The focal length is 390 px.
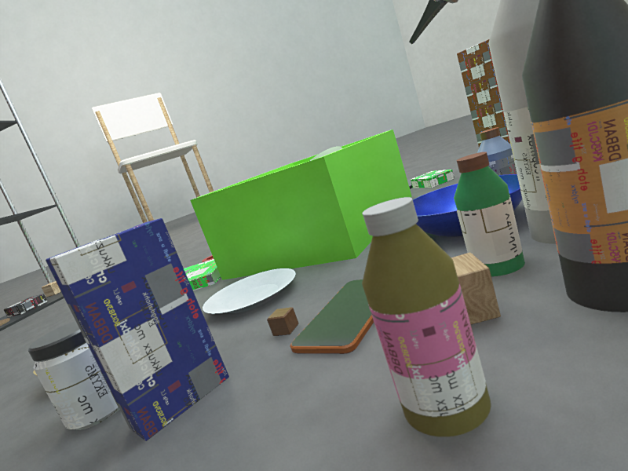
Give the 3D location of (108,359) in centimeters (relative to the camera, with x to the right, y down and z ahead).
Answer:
(-16.6, 10.0, 31.4)

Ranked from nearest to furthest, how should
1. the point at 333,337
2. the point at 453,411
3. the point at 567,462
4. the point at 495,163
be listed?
1. the point at 567,462
2. the point at 453,411
3. the point at 333,337
4. the point at 495,163

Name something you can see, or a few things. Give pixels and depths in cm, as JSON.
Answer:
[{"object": "plate", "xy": [250, 292], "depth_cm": 62.6}, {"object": "box", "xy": [141, 323], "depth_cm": 33.3}, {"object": "bottle", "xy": [487, 216], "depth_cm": 39.3}]

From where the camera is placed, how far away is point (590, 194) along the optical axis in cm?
27.3

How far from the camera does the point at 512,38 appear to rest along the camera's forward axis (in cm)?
39.2

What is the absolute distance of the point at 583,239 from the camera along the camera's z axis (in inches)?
11.35

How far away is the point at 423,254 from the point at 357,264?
1.245ft

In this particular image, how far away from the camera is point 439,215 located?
0.520 meters

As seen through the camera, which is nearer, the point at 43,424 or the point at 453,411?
the point at 453,411

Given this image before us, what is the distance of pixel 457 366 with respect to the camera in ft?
0.728

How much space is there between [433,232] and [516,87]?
0.725ft

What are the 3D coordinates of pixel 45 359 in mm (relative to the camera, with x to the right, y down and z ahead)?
(-252, 116, 364)

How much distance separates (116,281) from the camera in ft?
1.057

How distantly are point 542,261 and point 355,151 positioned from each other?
0.382 metres

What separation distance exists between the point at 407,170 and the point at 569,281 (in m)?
1.191

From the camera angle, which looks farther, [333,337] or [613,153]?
[333,337]

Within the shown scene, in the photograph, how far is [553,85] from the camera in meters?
0.266

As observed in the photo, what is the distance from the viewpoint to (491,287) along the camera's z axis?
1.075ft
